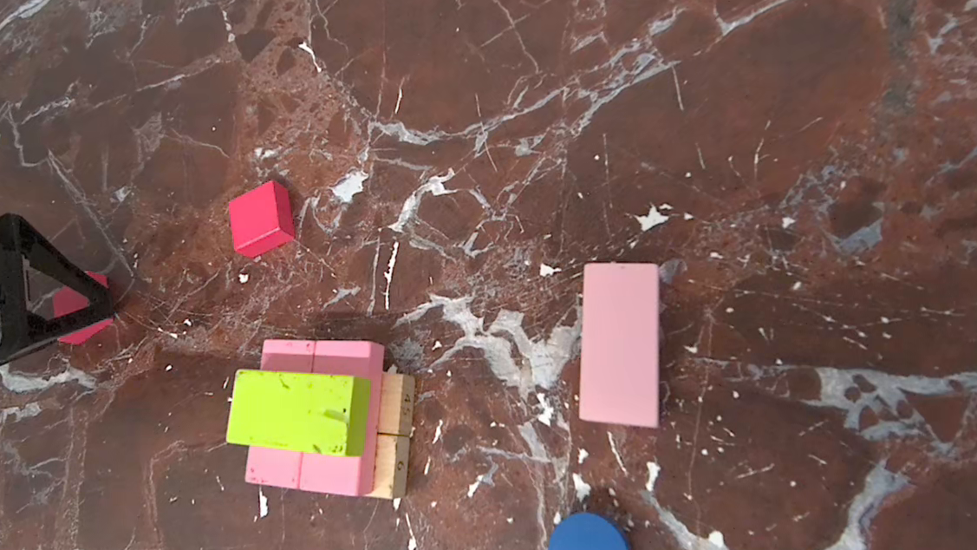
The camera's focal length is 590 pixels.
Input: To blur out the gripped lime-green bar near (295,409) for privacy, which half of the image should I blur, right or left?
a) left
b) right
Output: a
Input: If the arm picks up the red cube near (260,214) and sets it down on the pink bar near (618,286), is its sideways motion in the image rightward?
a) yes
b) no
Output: a
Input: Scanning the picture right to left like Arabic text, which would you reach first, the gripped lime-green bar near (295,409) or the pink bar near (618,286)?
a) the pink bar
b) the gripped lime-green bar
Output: a
